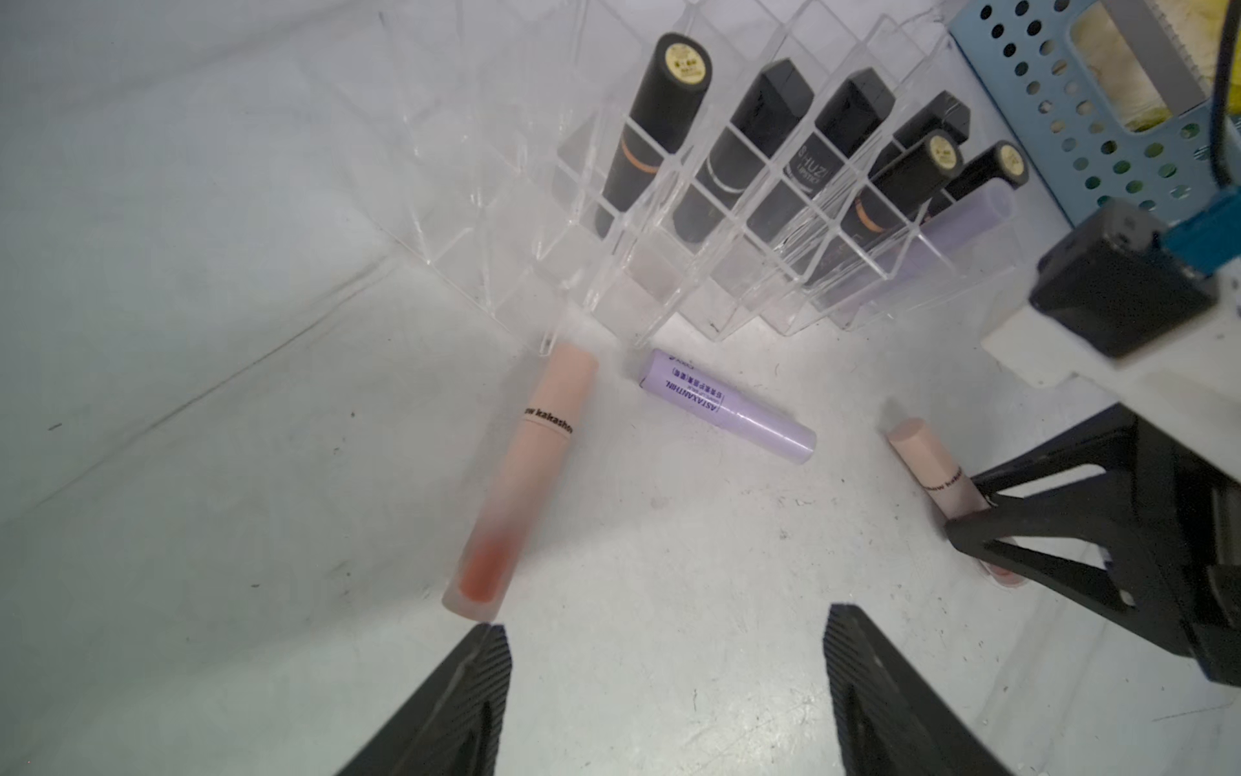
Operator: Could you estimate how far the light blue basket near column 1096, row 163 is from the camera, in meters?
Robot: 0.286 m
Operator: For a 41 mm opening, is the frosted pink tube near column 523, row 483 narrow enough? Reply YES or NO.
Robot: YES
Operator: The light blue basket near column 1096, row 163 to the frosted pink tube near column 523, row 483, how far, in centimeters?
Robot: 40.3 cm
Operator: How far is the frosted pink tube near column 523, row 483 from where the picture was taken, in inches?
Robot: 5.9 in
